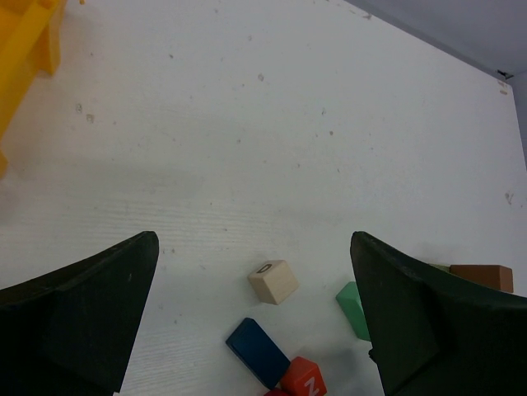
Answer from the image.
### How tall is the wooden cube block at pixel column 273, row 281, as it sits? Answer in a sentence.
Its top is 0.031 m up.

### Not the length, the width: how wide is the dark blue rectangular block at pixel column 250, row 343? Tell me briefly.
Approximately 0.031 m.

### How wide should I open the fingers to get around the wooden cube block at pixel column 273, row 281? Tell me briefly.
0.038 m or so.

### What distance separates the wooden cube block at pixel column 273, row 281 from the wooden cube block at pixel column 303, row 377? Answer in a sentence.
It's about 0.089 m.

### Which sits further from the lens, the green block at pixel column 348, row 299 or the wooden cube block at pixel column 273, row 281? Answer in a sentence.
I think the green block.

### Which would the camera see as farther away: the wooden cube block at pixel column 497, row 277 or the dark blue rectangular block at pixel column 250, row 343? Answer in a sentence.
That would be the wooden cube block.

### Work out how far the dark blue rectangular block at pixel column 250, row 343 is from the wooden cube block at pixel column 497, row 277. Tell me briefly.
0.299 m

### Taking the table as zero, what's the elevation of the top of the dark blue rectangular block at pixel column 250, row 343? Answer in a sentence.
Its top is 0.015 m up.

